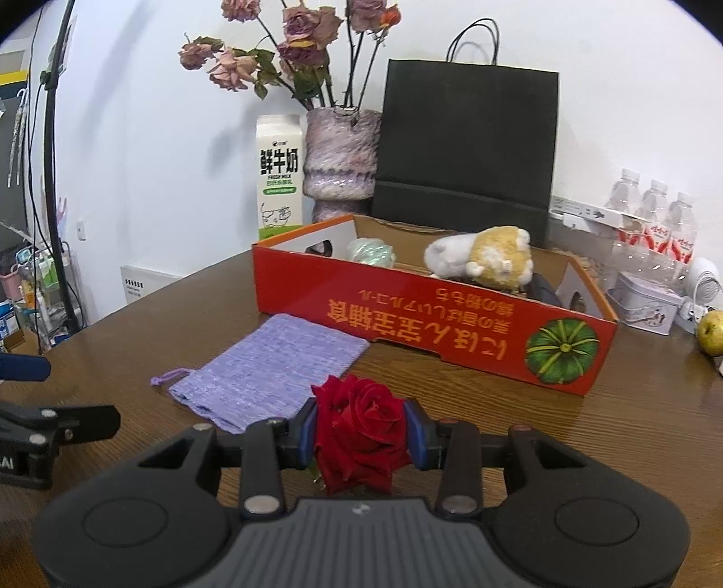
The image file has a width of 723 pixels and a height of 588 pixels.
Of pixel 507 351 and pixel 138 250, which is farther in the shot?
pixel 138 250

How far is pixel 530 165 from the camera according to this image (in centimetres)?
36.9

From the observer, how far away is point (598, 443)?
18.8 cm

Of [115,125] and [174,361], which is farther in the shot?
[115,125]

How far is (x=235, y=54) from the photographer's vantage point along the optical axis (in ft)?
1.118

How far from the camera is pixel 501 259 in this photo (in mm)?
272

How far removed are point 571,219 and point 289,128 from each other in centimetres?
44.0

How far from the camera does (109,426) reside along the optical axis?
0.127 meters

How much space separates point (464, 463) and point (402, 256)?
440mm

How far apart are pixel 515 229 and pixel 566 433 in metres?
0.211

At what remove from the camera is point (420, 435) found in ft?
0.323

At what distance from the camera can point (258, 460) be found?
0.072m

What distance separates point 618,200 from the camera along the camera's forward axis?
0.404 meters

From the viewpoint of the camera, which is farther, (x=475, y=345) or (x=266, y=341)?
(x=266, y=341)

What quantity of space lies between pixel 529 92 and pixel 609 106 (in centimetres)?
20.7

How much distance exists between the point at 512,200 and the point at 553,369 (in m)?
0.271

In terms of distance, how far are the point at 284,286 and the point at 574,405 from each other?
0.278 meters

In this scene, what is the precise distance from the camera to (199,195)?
73.7 centimetres

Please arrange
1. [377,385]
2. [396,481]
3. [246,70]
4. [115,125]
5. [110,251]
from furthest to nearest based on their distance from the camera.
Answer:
1. [110,251]
2. [115,125]
3. [246,70]
4. [396,481]
5. [377,385]

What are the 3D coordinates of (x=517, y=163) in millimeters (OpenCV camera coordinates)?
(207, -217, 377)

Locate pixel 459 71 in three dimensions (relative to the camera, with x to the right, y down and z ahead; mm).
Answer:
(137, -357, 357)

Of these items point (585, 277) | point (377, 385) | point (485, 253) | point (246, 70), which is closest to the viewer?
point (377, 385)

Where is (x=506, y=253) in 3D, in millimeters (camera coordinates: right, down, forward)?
(126, -64, 272)
